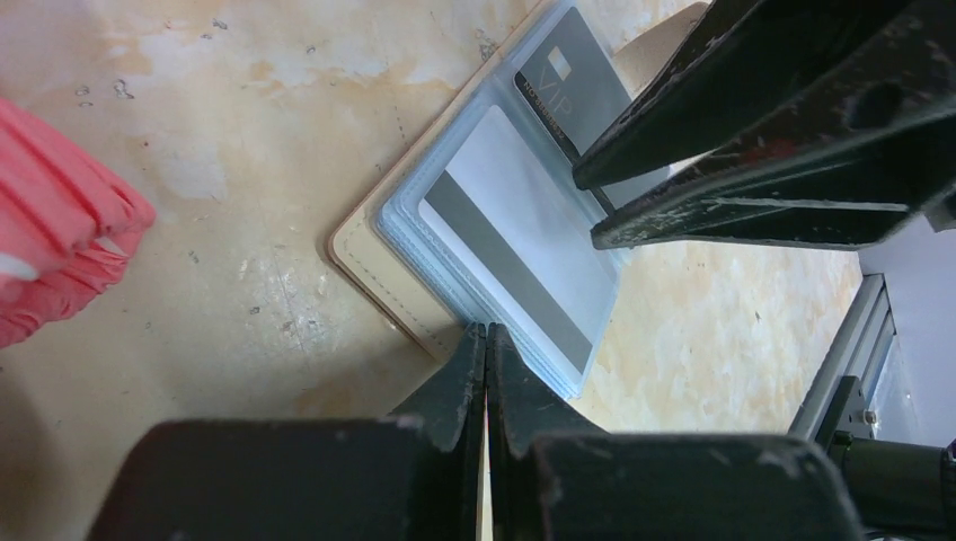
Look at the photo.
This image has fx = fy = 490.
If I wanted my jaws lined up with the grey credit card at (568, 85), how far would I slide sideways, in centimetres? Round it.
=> right by 3cm
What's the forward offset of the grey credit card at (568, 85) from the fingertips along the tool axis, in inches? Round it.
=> roughly 4in
